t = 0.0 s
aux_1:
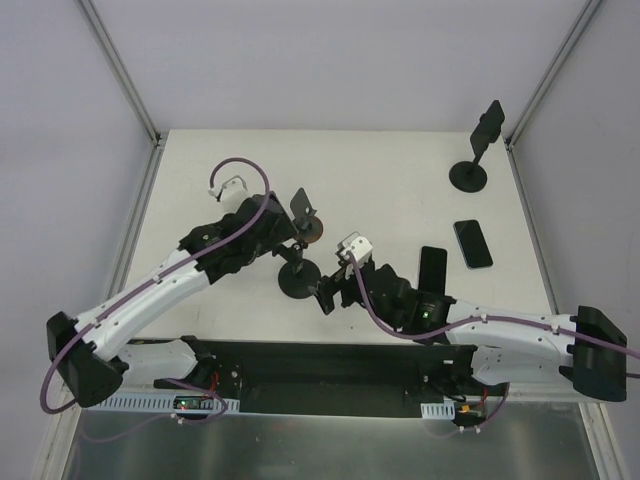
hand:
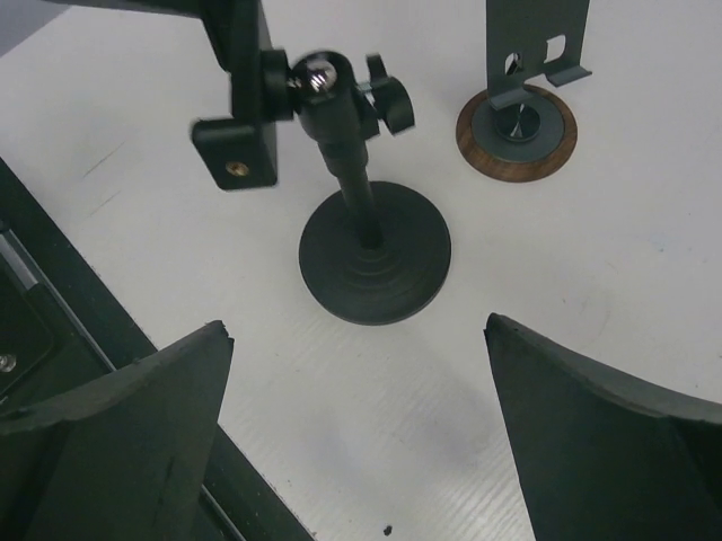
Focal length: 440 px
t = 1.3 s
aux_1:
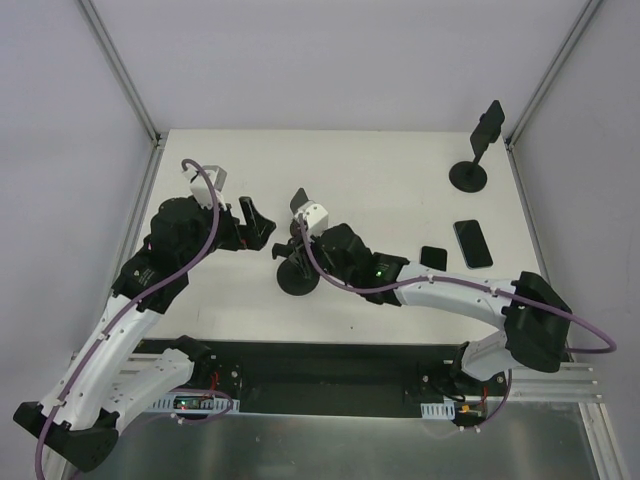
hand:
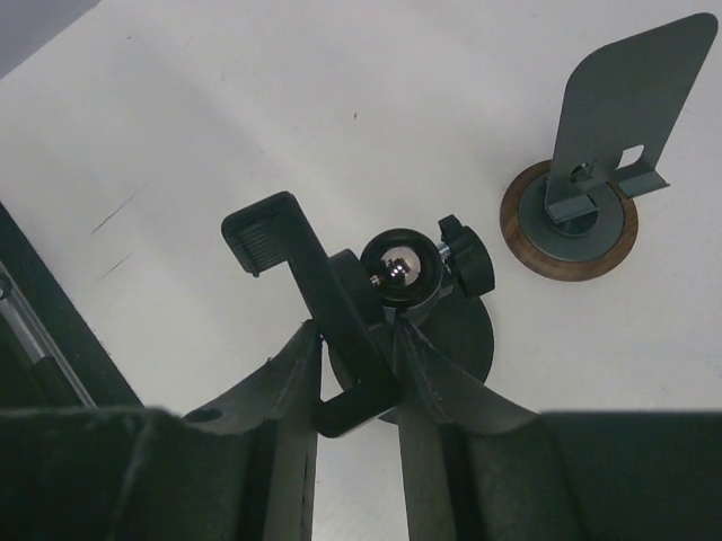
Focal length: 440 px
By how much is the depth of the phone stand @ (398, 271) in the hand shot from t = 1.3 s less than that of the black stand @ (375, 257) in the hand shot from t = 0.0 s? 168mm
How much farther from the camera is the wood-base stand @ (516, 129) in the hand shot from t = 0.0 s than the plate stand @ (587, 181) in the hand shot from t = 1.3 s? 87mm
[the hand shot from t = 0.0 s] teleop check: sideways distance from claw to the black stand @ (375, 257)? right by 10mm
